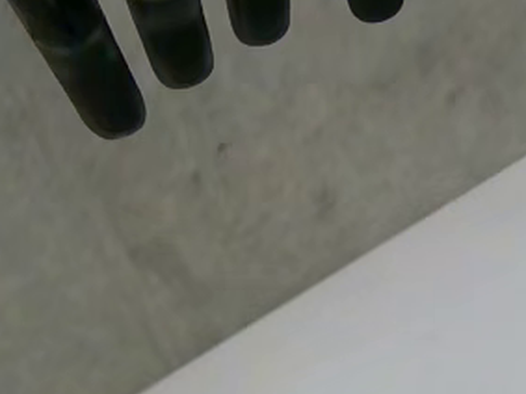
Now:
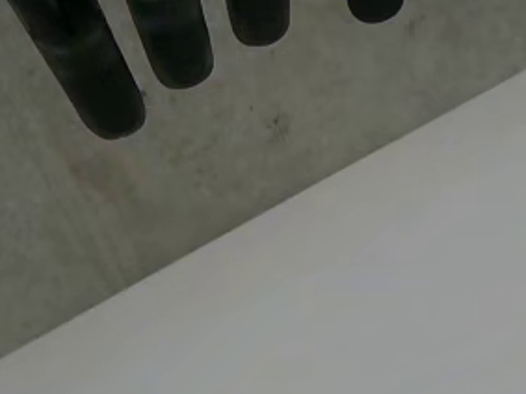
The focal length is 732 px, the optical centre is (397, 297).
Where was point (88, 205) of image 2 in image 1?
[144, 288]
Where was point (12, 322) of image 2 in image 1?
out of view
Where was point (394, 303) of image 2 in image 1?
[449, 389]
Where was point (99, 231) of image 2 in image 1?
[155, 312]
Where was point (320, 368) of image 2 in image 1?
out of view
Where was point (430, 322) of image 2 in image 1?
out of view
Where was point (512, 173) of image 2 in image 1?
out of view
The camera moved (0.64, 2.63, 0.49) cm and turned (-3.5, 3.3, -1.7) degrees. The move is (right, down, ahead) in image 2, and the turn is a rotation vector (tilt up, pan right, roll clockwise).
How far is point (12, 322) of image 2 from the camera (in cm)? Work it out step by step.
In image 1: out of view, so can't triangulate
Depth ≈ 63.6 cm
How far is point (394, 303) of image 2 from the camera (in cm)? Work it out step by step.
In image 1: (449, 389)
Lens distortion: small
With the camera's turn undone = (449, 389) rotated by (3.5, -3.3, 1.7) degrees = (405, 345)
Parallax in y = 345 − 303 = 42 px
Pixels from centre = 345 − 297 = 48 px
Depth = (focal length × move down − pixels from centre × move ahead) ÷ parallax = (732 × 2.63 − 48 × 0.49) ÷ 42 = (1925.16 − 23.52) ÷ 42 = 1901.64 ÷ 42 = 45.3 cm
